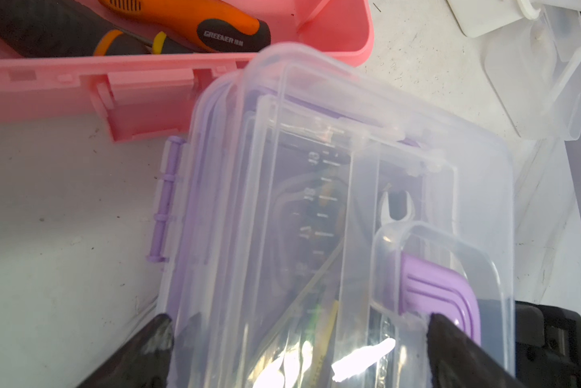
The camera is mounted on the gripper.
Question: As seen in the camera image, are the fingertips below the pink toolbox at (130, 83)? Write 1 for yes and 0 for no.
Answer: 1.

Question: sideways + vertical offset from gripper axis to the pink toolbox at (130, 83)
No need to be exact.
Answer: It's 7cm to the left and 7cm up.

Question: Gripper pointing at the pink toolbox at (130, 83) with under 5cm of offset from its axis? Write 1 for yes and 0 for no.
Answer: 0

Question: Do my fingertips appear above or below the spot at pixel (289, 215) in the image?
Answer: In the image, the fingertips are below the spot at pixel (289, 215).

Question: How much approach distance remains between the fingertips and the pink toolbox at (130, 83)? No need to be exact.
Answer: Still 6cm.

